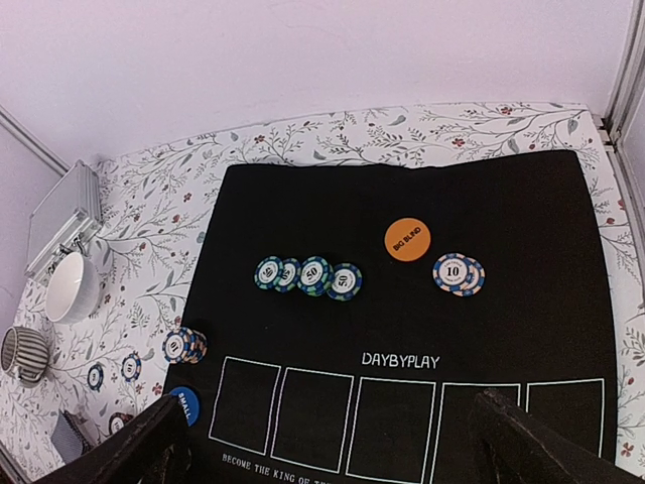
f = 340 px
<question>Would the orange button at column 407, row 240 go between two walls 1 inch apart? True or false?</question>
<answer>false</answer>
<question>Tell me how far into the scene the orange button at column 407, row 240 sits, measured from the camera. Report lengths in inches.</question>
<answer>~13.8 inches</answer>
